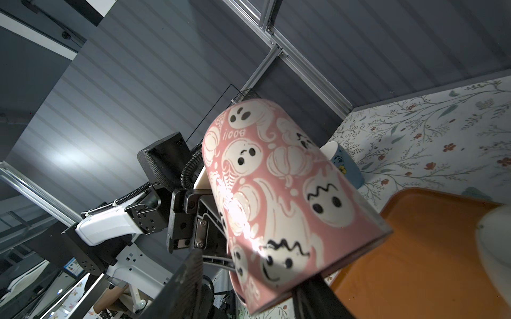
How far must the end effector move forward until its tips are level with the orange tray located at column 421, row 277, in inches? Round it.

3

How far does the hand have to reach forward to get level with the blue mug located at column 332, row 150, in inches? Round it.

12

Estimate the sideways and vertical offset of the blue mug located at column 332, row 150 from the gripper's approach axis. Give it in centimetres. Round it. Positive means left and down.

-19, 8

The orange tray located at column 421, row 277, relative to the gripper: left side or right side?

right

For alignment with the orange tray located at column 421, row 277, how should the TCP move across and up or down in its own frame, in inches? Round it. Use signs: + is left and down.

-9, 5

